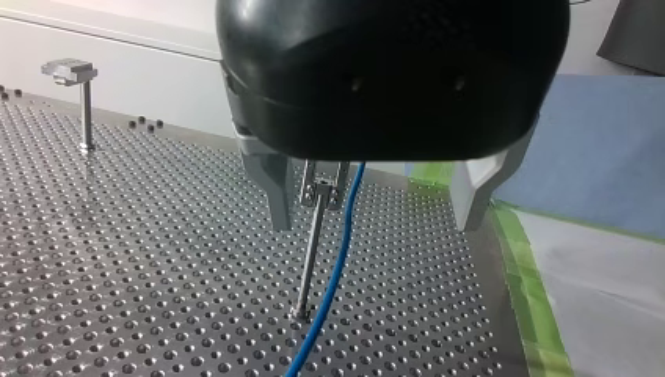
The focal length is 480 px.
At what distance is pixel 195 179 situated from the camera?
0.615 metres

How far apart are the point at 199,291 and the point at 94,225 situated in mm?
148

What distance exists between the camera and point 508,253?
59.3 centimetres

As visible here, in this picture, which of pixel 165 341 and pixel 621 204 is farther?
pixel 621 204

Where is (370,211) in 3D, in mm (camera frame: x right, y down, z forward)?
(44, 11, 630)

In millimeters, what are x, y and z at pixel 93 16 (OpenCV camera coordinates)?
(-653, -499, 1277)

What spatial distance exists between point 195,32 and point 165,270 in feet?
3.540

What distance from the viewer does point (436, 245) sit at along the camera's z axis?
0.575 m

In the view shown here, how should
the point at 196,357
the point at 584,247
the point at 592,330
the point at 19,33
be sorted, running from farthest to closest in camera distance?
1. the point at 19,33
2. the point at 584,247
3. the point at 592,330
4. the point at 196,357

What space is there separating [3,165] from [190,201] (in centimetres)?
21.9

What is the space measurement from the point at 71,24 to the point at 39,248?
0.968 m

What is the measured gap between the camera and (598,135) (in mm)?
955

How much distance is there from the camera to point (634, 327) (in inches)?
20.01

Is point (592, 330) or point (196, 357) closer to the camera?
point (196, 357)

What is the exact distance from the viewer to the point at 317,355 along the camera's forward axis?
371 millimetres

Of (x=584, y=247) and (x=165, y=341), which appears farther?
(x=584, y=247)

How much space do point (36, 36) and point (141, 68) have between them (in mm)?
265

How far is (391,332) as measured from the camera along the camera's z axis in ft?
1.352

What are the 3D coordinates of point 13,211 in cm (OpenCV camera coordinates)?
(-32.1, 0.8, 47.3)

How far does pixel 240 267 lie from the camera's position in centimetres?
45.8

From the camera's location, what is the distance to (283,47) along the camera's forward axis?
8.0cm

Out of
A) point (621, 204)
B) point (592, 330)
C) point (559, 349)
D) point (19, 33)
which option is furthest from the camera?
point (19, 33)

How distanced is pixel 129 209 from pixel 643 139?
933 millimetres
